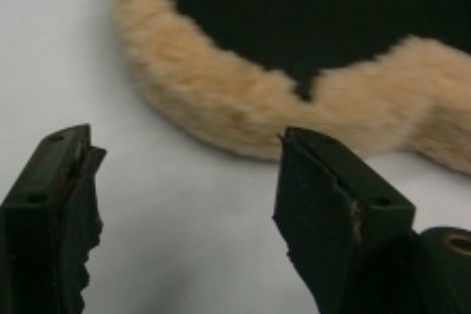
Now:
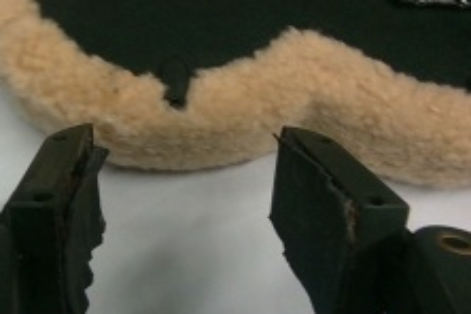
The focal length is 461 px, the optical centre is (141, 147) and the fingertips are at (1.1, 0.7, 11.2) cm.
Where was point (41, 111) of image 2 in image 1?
[175, 98]
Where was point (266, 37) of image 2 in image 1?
[386, 43]
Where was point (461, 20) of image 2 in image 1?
out of view
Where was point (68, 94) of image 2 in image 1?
[205, 83]
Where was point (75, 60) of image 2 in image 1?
[212, 53]
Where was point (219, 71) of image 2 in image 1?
[344, 71]
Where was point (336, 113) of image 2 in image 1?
[456, 118]
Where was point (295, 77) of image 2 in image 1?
[418, 81]
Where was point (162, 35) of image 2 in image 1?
[288, 35]
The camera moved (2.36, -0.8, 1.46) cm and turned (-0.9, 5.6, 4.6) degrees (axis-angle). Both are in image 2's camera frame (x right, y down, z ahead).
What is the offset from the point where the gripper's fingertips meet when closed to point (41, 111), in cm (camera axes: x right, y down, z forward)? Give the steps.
Match in image 1: (175, 98)
Lens distortion: small
With the camera's turn undone = (175, 98) rotated by (0.9, -5.6, -4.6) degrees = (126, 90)
Parallax in x = 126 - 41 = 85 px
Pixels from centre = 126 - 141 = -15 px
Depth = (focal length × move right - pixels from centre × move ahead) / parallax = (461 × 2.36 - (-15) × 1.46) / 85 = (1087.96 - (-21.9)) / 85 = 1109.86 / 85 = 13.1 cm
Right of the camera = (x - centre x) × depth / focal length = (41 - 141) × 13.1 / 461 = -2.8 cm
Down from the camera = (y - centre y) × depth / focal length = (111 - 147) × 13.1 / 461 = -1.0 cm
Offset = (right, down, depth) - fingertips = (-2.8, -1.0, 13.1) - (1.1, 0.7, 11.2) = (-3.9, -1.7, 1.9) cm
Between the fingers? no
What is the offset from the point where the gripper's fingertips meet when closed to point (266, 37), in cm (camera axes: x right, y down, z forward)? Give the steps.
Match in image 1: (386, 43)
Lens distortion: small
With the camera's turn undone = (386, 43) rotated by (0.9, -5.6, -4.6) degrees = (323, 23)
Parallax in x = 323 - 266 = 57 px
Pixels from centre = 323 - 141 = 182 px
Depth = (focal length × move right - pixels from centre × move ahead) / parallax = (461 × 2.36 - 182 × 1.46) / 57 = (1087.96 - 265.72) / 57 = 822.24 / 57 = 14.4 cm
Right of the camera = (x - centre x) × depth / focal length = (266 - 141) × 14.4 / 461 = 3.9 cm
Down from the camera = (y - centre y) × depth / focal length = (37 - 147) × 14.4 / 461 = -3.4 cm
Offset = (right, down, depth) - fingertips = (3.9, -3.4, 14.4) - (1.1, 0.7, 11.2) = (2.8, -4.1, 3.2) cm
Between the fingers? no
